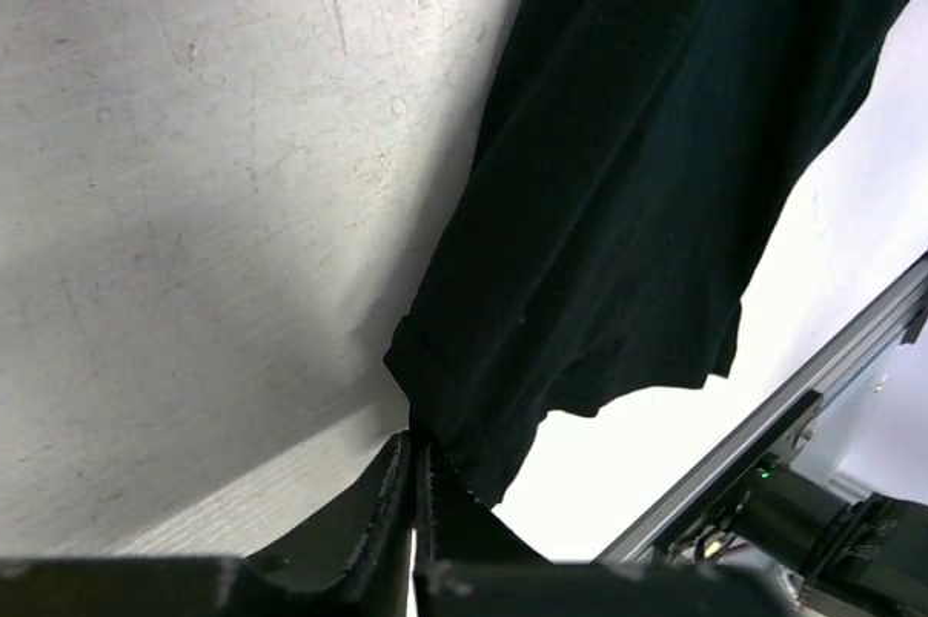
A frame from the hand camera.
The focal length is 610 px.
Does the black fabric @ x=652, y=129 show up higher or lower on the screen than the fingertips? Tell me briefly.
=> In the image, the black fabric @ x=652, y=129 appears higher than the fingertips.
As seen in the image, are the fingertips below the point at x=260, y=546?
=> No.
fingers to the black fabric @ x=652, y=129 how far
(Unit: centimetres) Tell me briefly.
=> 10.5cm in a straight line.
